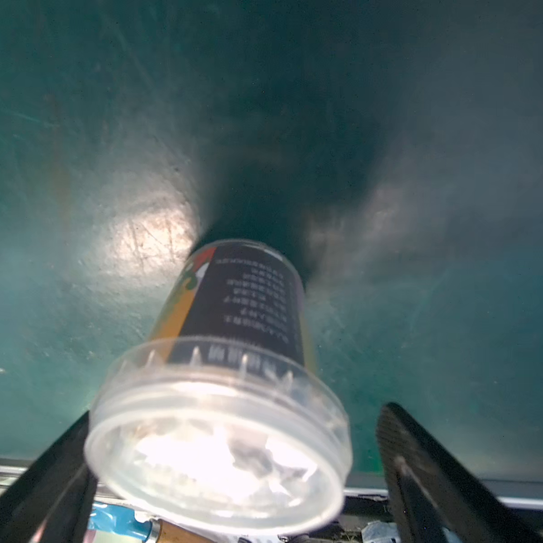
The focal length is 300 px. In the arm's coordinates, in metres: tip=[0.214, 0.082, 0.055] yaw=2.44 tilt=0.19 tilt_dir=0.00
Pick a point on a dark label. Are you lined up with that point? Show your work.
Dark label: at (254, 300)
Going straight down, the gripper lands at: (243, 437)
Gap right in the picture ~ 0.001 m
Gap up in the picture ~ 0.041 m
Picture right, in the arm's axes = (cos(yaw), sin(yaw)) = (cos(2.44), sin(2.44)) = (-0.764, 0.645)
Picture up, in the arm's axes = (-sin(yaw), cos(yaw)) = (-0.645, -0.764)
Move = gap right * picture right + gap up * picture up = 0.001 * (-0.764, 0.645) + 0.041 * (-0.645, -0.764) = (-0.027, -0.031) m
New position = tip + move = (0.214, 0.082) + (-0.027, -0.031) = (0.187, 0.051) m
Distance to move = sqrt((-0.027)**2 + (-0.031)**2) = 0.041 m
Lined up (within 0.02 m)? 0.041 >= 0.02, so no
